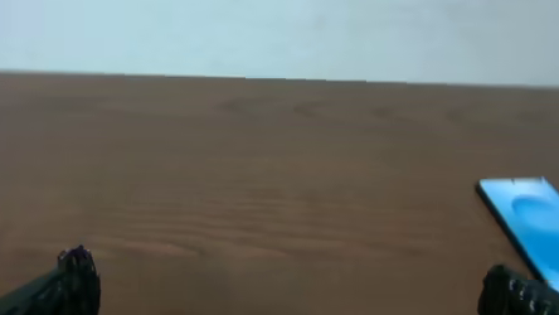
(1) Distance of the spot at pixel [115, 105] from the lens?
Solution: about 51.8 cm
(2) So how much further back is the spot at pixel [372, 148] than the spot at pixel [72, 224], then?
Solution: about 11.3 cm
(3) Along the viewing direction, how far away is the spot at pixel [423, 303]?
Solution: about 28.6 cm
